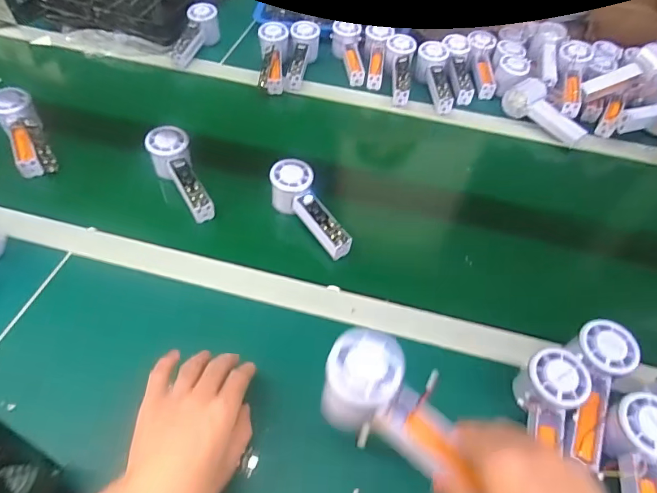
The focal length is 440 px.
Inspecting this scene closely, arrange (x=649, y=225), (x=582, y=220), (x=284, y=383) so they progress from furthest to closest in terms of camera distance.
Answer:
1. (x=582, y=220)
2. (x=649, y=225)
3. (x=284, y=383)

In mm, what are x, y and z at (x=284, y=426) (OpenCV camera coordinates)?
(-52, 214, 519)

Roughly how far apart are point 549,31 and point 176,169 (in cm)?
74.7

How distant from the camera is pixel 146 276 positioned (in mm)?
537

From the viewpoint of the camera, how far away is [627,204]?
0.94m

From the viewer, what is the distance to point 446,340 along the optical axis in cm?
52.3

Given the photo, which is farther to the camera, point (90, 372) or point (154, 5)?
point (154, 5)

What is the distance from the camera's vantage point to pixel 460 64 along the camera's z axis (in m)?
0.83

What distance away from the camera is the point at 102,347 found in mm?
496

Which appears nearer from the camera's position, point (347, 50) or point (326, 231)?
point (326, 231)

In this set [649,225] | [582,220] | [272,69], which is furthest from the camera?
[582,220]

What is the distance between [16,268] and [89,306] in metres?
0.13

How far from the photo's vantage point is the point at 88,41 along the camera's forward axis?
0.87 metres

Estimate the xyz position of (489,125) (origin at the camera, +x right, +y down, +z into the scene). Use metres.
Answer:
(0.304, -0.229, 0.822)

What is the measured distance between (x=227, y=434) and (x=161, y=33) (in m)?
0.79

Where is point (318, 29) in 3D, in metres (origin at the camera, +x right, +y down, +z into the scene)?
(-0.021, -0.427, 0.859)

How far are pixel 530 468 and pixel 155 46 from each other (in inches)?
37.07

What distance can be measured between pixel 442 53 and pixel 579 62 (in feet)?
0.78

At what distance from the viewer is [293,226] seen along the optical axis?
656 millimetres

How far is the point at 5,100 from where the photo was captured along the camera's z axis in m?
0.66

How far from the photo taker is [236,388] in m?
0.38

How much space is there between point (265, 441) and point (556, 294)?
0.97 meters

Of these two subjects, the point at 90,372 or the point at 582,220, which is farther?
the point at 582,220
